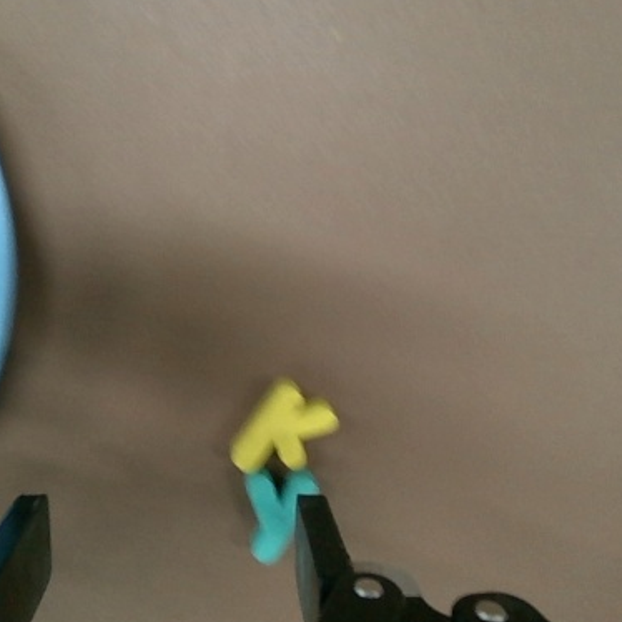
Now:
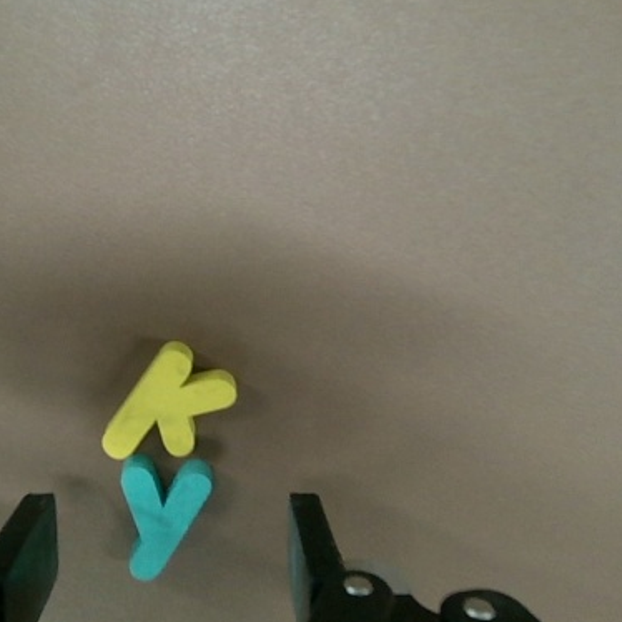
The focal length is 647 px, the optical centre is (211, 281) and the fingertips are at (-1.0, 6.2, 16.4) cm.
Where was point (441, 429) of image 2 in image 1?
[491, 438]
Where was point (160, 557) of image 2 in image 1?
[278, 545]
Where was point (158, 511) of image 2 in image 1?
[276, 510]
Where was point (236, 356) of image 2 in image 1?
[333, 388]
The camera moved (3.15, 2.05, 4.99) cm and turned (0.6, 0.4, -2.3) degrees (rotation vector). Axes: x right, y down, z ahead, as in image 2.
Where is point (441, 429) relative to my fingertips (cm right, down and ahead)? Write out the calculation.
In image 1: (491, 438)
Lens distortion: small
With the camera's turn undone = (491, 438) rotated by (-0.6, -0.4, 2.3) degrees = (480, 456)
Shift in x = 480 − 441 = 39 px
Pixels from centre = 480 − 211 = 269 px
Depth = (focal length × move right − pixels from centre × move ahead) / shift = (647 × 3.15 − 269 × 4.99) / 39 = (2038.05 − 1342.31) / 39 = 695.74 / 39 = 17.8 cm
Right of the camera = (x − centre x) × depth / focal length = (441 − 211) × 17.8 / 647 = 6.3 cm
Down from the camera = (y − centre y) × depth / focal length = (429 − 281) × 17.8 / 647 = 4.1 cm
From the fingertips = (right, down, depth) − fingertips = (6.3, 4.1, 17.8) − (-1.0, 6.2, 16.4) = (7.3, -2.1, 1.4) cm
Would closing now pinch that exact spot? no
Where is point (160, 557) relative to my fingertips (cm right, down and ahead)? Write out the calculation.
In image 1: (278, 545)
Lens distortion: small
With the camera's turn undone = (278, 545) rotated by (-0.6, -0.4, 2.3) degrees = (263, 555)
Shift in x = 263 − 160 = 103 px
Pixels from centre = 263 − 211 = 52 px
Depth = (focal length × move right − pixels from centre × move ahead) / shift = (647 × 3.15 − 52 × 4.99) / 103 = (2038.05 − 259.48) / 103 = 1778.57 / 103 = 17.3 cm
Right of the camera = (x − centre x) × depth / focal length = (160 − 211) × 17.3 / 647 = -1.4 cm
Down from the camera = (y − centre y) × depth / focal length = (557 − 281) × 17.3 / 647 = 7.4 cm
From the fingertips = (right, down, depth) − fingertips = (-1.4, 7.4, 17.3) − (-1.0, 6.2, 16.4) = (-0.4, 1.2, 0.9) cm
Would closing now pinch that exact spot? maybe
